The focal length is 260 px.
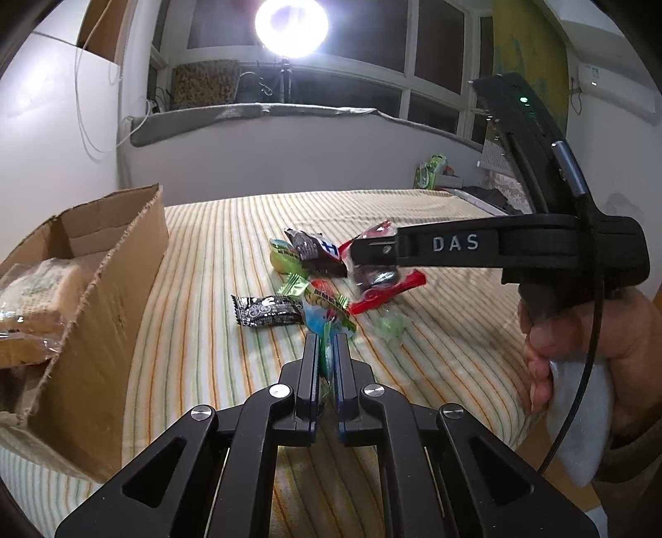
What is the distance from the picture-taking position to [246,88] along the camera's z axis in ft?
3.42

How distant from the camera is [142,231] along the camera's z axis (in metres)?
0.14

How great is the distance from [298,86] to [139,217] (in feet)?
4.97

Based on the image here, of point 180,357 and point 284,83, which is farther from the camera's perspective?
point 284,83

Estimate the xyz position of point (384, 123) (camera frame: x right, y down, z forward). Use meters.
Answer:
(0.210, -0.548, 0.783)

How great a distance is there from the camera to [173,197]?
65.5cm

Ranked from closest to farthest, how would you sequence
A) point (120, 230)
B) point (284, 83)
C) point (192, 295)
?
point (192, 295) < point (120, 230) < point (284, 83)

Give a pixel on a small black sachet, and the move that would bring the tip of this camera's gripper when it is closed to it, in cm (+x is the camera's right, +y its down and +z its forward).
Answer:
(265, 311), offset (-3.7, -1.3, 2.0)

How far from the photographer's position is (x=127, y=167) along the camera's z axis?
53.7cm

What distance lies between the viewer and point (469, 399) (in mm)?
112

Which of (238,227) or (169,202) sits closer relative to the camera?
(238,227)

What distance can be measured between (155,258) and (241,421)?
0.579ft

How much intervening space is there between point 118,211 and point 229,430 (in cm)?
26.3

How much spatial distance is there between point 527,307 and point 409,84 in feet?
6.42

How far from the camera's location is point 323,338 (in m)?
0.12

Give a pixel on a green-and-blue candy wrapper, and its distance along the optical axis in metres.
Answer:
(325, 315), 0.138 metres

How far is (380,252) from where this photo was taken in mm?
151

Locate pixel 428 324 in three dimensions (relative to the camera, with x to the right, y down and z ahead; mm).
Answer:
(71, 34, 165)

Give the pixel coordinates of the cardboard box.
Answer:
(104, 290)

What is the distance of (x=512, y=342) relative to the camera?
149 mm
